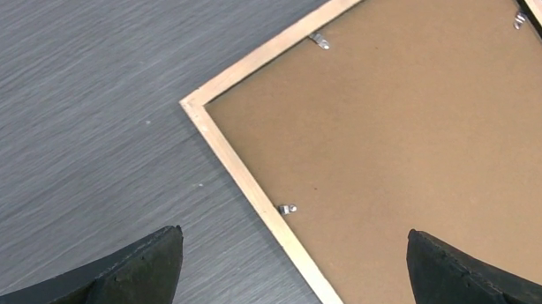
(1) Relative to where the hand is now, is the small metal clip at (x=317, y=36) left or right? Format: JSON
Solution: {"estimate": "right"}
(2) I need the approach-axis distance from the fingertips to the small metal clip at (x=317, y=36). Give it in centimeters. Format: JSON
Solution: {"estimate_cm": 24.9}
